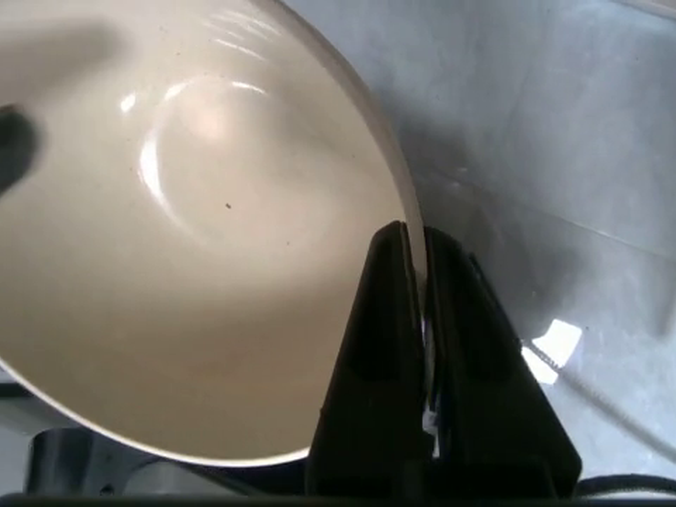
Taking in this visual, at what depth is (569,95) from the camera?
0.562m

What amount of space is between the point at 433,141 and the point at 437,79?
81 millimetres

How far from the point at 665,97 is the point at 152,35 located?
0.609 m

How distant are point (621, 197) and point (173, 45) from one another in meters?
0.598

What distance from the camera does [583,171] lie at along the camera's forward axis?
0.578 metres

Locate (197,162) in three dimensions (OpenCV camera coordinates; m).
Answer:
(-0.050, -0.033, 0.174)

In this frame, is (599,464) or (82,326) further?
(599,464)

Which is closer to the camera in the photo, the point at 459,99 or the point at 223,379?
the point at 223,379

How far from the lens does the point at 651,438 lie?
64.0 centimetres

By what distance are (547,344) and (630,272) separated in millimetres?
153

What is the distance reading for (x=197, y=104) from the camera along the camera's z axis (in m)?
0.164

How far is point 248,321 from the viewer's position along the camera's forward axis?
0.180 meters

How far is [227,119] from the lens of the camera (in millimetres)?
163

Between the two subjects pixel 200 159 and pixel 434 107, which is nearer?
pixel 200 159

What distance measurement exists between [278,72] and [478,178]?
529mm

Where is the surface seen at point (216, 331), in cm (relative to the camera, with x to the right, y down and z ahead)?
(-4.6, 3.0, 18.2)

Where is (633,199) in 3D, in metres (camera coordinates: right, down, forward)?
(0.384, -0.071, 0.567)

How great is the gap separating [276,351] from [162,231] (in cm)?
6.4

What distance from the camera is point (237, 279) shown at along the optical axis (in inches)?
7.18

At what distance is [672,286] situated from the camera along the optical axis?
0.577 m

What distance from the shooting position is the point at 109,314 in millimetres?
182
